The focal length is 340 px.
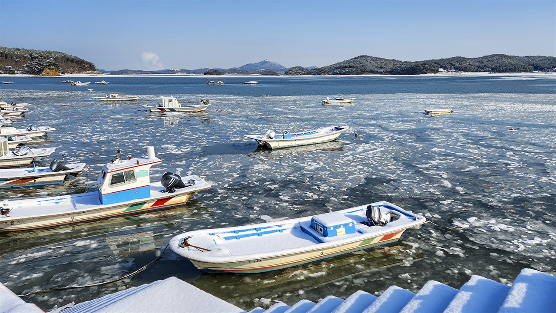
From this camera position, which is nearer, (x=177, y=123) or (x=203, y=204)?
(x=203, y=204)

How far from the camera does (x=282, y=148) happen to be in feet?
84.5

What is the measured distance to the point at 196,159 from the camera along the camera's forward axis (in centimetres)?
2217

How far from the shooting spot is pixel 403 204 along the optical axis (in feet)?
48.7

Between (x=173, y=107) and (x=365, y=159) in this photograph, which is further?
(x=173, y=107)

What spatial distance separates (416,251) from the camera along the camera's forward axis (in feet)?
37.4

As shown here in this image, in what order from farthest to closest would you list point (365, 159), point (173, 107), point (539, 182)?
point (173, 107), point (365, 159), point (539, 182)

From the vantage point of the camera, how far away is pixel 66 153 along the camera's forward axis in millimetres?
23281

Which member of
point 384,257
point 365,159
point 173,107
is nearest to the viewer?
point 384,257

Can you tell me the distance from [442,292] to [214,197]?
40.2 ft

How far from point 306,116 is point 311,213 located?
1157 inches

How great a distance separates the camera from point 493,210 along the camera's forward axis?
46.4 feet

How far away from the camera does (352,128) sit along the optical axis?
3406cm

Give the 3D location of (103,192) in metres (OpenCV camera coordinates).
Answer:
(-6.87, 1.44, 13.35)

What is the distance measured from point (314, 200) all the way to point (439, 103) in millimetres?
50320

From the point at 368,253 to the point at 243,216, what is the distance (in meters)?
5.16

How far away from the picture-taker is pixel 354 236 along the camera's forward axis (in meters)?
10.8

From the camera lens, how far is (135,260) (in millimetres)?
10891

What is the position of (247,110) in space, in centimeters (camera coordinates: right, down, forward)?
(-450, -682, 4975)

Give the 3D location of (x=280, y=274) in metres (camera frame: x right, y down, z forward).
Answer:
(0.07, 3.54, 10.20)

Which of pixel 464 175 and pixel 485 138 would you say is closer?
pixel 464 175

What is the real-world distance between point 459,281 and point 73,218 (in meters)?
13.5

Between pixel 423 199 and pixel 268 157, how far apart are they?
1099 cm
